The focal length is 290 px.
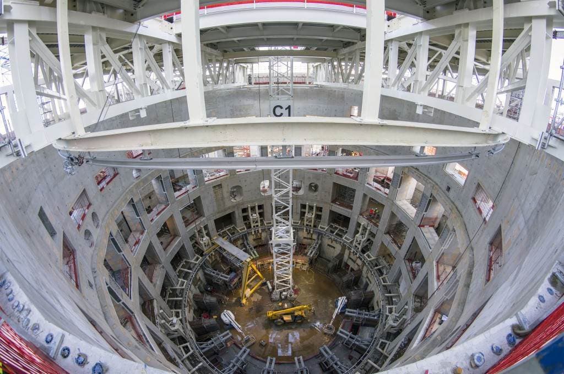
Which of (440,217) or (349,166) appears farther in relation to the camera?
(440,217)

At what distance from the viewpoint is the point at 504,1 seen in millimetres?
6180

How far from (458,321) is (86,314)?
8.74m

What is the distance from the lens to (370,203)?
20.1 m

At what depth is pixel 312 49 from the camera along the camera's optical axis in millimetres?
18750

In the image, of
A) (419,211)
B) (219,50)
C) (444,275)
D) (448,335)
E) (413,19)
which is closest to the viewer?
(448,335)

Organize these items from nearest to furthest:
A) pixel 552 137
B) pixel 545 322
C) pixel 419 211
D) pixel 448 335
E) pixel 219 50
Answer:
1. pixel 545 322
2. pixel 552 137
3. pixel 448 335
4. pixel 419 211
5. pixel 219 50

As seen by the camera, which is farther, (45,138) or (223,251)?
(223,251)

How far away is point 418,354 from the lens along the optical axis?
7.26 meters

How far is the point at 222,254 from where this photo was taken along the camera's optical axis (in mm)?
19484

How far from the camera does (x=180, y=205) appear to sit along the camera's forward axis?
16.6 meters

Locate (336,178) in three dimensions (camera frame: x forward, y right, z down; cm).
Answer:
(1925, 363, -55)

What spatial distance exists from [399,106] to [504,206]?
7590 mm

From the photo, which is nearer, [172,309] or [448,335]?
[448,335]

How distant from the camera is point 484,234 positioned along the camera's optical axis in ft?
29.3

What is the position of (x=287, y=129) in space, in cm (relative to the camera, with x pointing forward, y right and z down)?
(577, 10, -114)

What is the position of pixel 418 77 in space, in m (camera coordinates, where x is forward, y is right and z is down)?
(9.31, 4.38, -3.49)

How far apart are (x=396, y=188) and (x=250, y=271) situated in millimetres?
10113

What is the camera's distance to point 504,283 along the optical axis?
19.8ft

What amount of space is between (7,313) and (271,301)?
1507 centimetres

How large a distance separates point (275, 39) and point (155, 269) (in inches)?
528

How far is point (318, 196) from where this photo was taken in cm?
2077

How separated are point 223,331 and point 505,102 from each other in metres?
16.4
